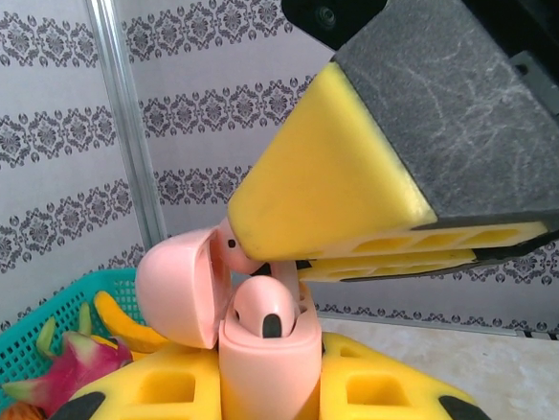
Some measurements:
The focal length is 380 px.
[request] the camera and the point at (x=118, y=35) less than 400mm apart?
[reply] no
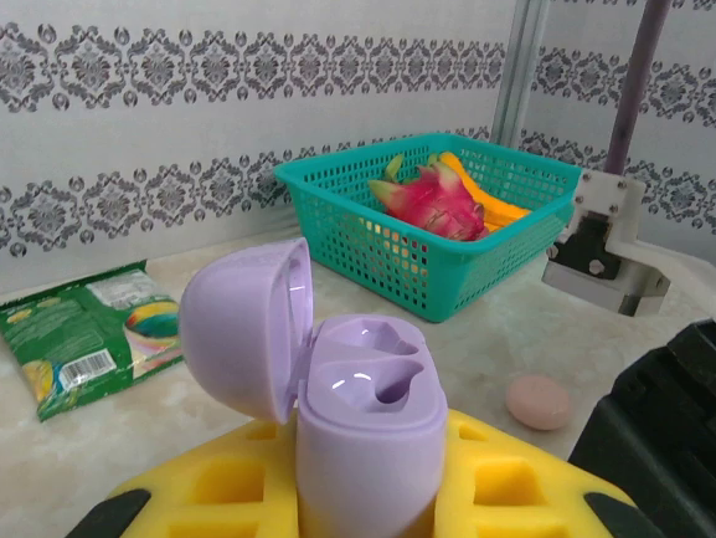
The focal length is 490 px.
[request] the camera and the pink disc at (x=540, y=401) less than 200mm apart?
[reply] no
